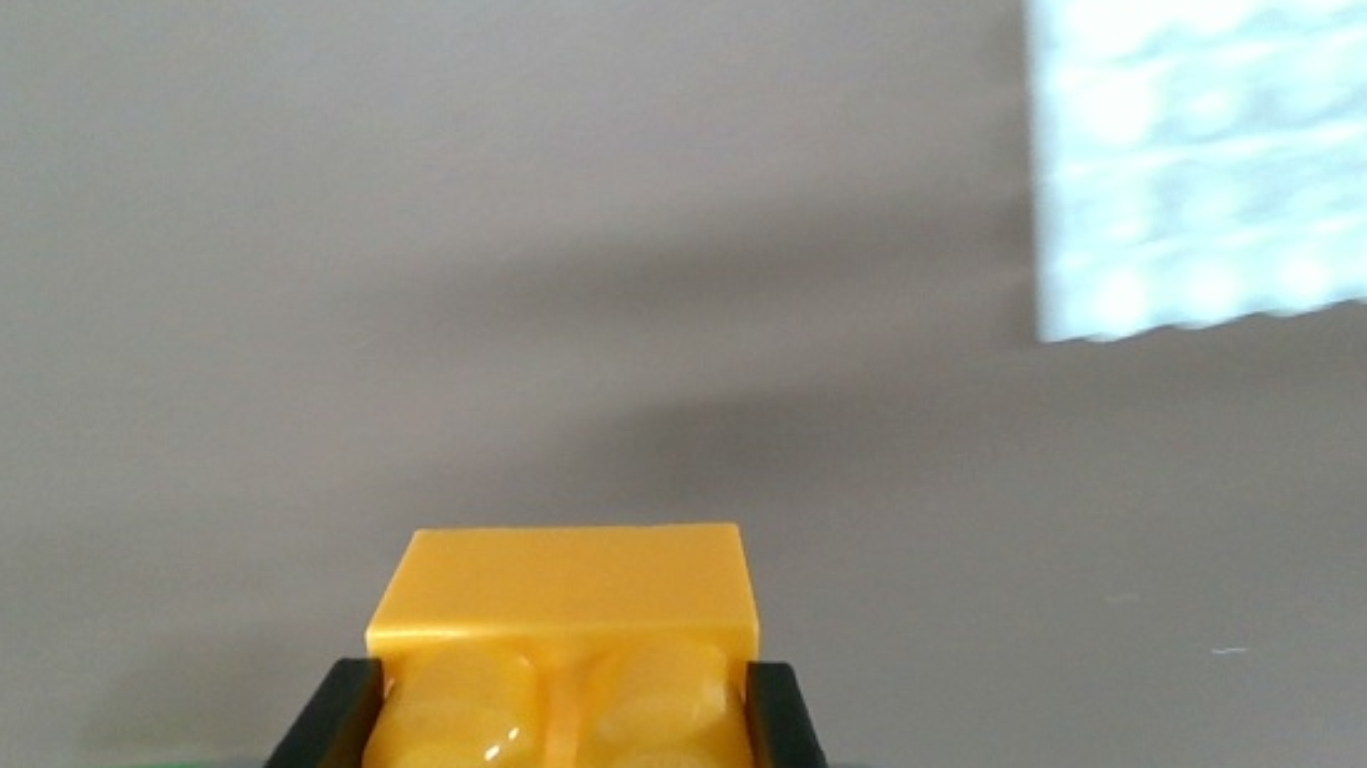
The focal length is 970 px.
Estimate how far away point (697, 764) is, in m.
0.138
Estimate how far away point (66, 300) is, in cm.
35.2
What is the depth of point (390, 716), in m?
0.143
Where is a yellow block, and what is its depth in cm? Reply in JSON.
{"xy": [557, 657], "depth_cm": 15.1}
